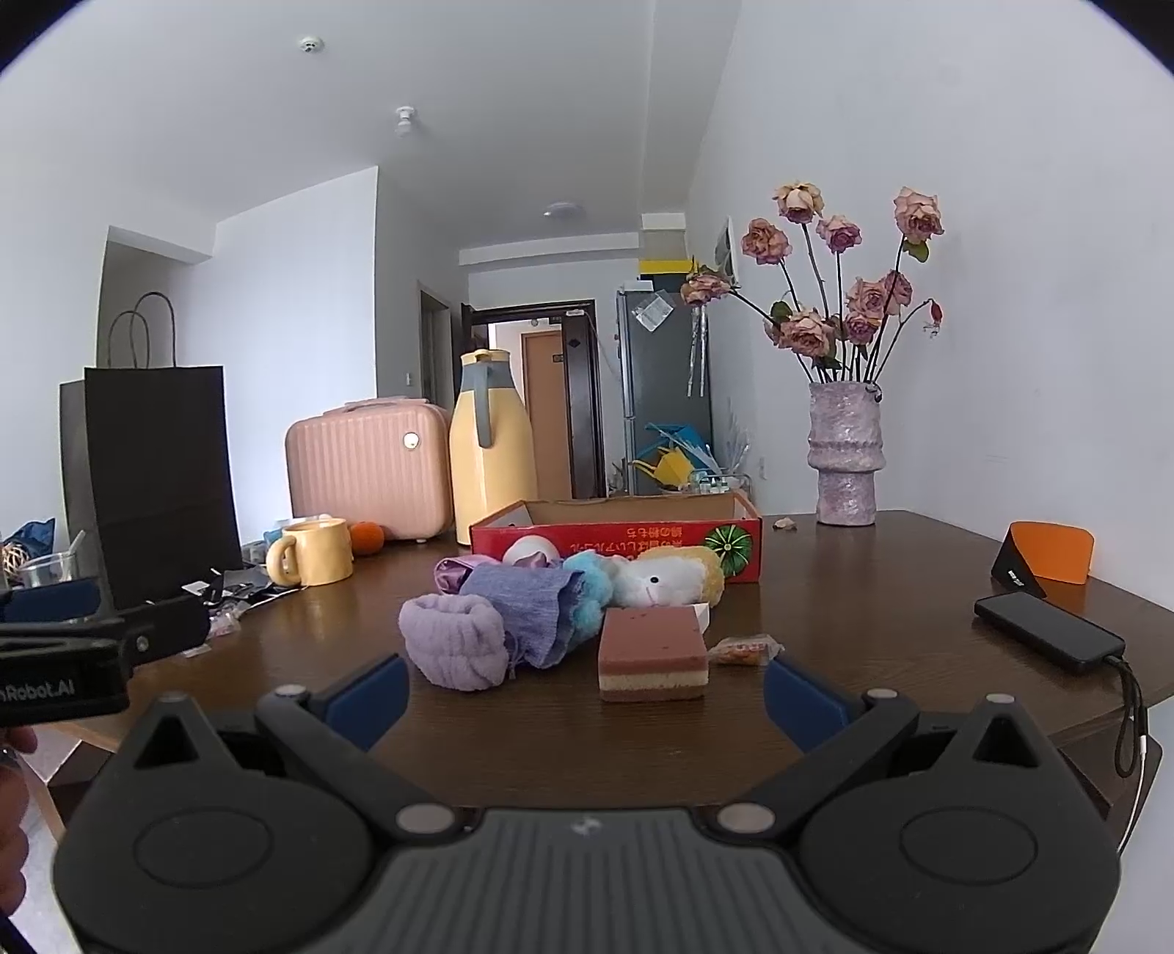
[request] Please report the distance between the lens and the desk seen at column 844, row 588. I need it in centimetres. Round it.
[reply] 53
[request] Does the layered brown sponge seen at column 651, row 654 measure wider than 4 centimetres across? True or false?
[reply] true
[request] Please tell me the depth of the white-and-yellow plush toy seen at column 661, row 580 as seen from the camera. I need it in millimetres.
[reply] 453
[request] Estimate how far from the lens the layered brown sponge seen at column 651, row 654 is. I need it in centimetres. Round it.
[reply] 34
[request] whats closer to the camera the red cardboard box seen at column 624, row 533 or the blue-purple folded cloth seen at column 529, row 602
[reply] blue-purple folded cloth
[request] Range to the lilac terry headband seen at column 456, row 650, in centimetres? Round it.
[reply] 36
